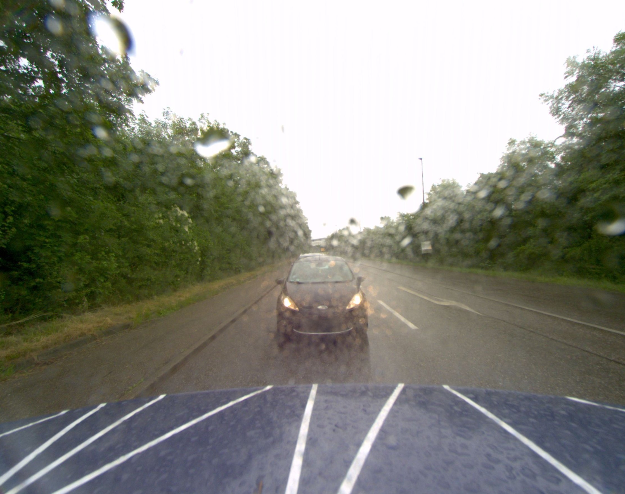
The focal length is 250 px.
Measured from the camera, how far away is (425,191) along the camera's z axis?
2365 cm

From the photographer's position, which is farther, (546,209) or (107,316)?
(546,209)

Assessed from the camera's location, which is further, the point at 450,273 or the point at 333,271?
the point at 450,273

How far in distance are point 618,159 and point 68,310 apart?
53.4 ft

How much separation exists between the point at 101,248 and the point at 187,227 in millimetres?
4593

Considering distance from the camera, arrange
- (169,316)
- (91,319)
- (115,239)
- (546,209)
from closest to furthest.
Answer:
(91,319)
(169,316)
(115,239)
(546,209)

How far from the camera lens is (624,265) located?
29.4 ft

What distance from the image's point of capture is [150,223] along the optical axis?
8528mm

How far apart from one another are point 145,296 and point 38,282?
8.99 ft

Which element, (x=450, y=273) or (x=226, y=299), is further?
(x=450, y=273)

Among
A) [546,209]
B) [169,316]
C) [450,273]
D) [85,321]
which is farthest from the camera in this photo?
[450,273]

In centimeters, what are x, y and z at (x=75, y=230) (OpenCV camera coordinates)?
(-514, -34, 561)

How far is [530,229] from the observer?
1334 centimetres

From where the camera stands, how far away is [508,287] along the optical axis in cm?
1018

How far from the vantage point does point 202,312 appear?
7.83 meters

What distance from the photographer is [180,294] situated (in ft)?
31.1

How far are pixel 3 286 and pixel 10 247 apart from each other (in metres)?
0.80

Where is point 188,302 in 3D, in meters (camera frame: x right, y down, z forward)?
(-4.04, 1.85, 8.33)

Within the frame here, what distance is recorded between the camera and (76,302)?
216 inches

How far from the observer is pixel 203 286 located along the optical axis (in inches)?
451

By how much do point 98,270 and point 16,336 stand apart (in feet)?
5.82

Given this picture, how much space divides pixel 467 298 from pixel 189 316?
340 inches

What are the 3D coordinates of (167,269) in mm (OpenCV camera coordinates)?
(-5232, 817, 9260)
